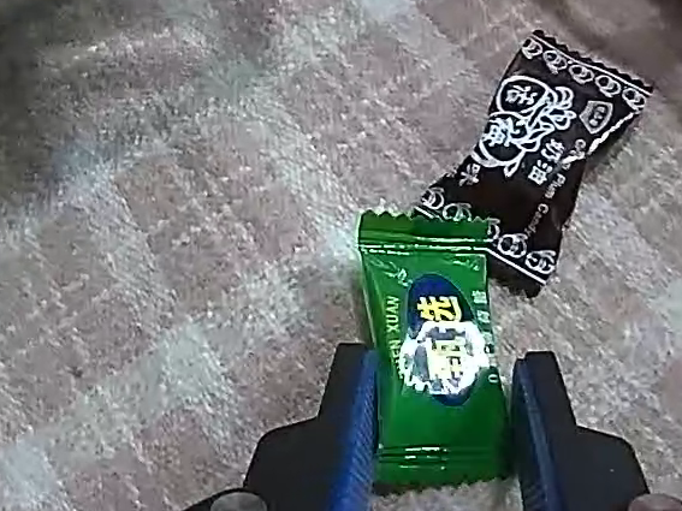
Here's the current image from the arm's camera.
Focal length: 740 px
Is the green candy packet at pixel <442, 398> less than 0.3 inches wide from edge to edge?
Answer:
No.
Using the beige checked cloth at pixel <87, 273> as the anchor, say whether the green candy packet at pixel <442, 398> is right or left of it in the image.
Answer:
right
Pick the beige checked cloth at pixel <87, 273> as your reference: is the dark packet at pixel <562, 105> to the left or to the right in the frame?
Answer:
right
Moving the green candy packet at pixel <442, 398> toward the beige checked cloth at pixel <87, 273>: up or down, as seen in the picture?
Answer:
up
Judging by the image, which way, down or up, should the beige checked cloth at pixel <87, 273> go to reach the dark packet at pixel <562, 105>?
Answer:
up
